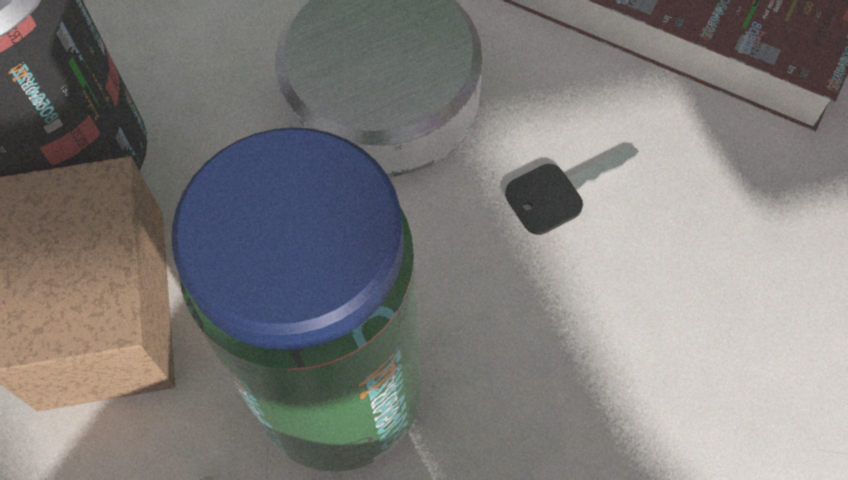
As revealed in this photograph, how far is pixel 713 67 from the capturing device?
424 mm

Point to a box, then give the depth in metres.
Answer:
(83, 286), 0.345 metres

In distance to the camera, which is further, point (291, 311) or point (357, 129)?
point (357, 129)

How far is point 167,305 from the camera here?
388 mm

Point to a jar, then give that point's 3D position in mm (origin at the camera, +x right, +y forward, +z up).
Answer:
(305, 291), at (-28, 237, -12)

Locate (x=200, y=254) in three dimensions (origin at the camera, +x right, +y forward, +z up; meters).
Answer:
(-0.054, 0.241, -0.004)

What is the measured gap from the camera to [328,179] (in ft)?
0.818

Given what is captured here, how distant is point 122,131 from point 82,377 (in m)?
0.099

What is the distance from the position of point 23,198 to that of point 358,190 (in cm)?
17.1

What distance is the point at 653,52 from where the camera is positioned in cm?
43.5

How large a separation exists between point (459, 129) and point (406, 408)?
125 millimetres

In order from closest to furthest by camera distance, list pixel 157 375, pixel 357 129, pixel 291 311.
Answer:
pixel 291 311 < pixel 157 375 < pixel 357 129

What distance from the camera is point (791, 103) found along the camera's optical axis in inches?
16.48

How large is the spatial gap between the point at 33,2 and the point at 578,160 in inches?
8.70

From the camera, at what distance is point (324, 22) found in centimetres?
40.8

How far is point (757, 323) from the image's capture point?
38.7 cm

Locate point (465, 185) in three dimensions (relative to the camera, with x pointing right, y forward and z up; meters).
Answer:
(0.017, 0.415, 0.023)

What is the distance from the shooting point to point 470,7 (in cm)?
45.4
